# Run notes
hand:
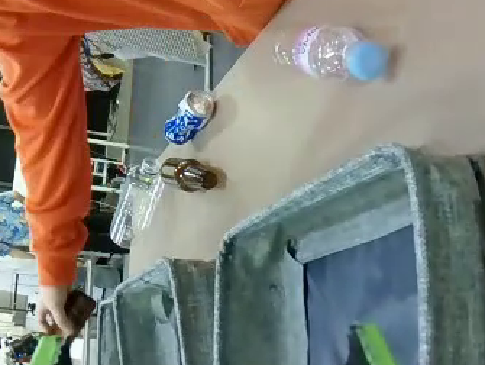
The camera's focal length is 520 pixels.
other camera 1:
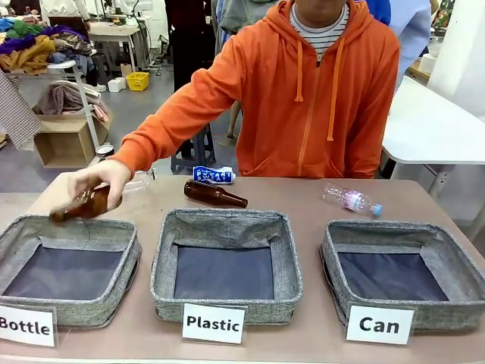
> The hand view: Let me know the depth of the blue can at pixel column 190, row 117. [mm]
The camera is 867 millimeters from the blue can at pixel column 190, row 117.
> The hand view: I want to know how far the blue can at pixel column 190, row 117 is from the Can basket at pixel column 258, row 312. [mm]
About 429 millimeters, straight-line.
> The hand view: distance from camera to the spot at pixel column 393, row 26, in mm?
444 millimeters, roughly.
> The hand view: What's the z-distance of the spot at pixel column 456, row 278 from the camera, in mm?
The camera is 276 millimeters from the spot at pixel column 456, row 278.
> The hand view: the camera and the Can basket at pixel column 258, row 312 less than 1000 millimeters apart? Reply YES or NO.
YES
